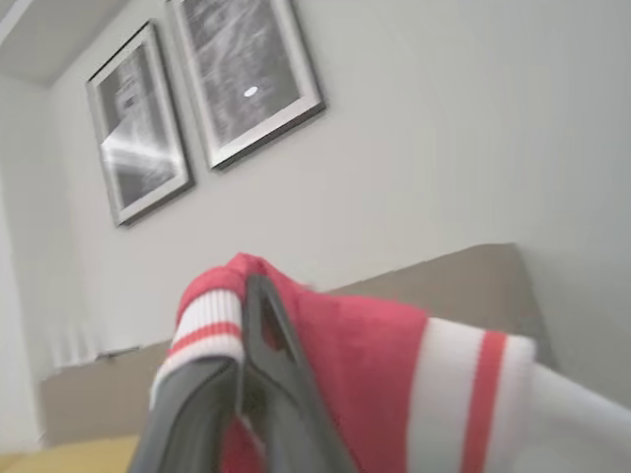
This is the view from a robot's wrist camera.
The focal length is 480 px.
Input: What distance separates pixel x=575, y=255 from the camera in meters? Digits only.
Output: 1.03
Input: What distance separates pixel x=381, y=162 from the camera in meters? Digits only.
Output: 1.25
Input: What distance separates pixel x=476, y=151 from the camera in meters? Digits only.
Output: 1.13
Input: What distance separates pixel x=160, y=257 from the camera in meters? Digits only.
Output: 1.62
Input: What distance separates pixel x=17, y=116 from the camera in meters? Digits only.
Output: 1.83
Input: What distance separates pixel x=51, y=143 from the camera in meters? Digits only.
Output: 1.92
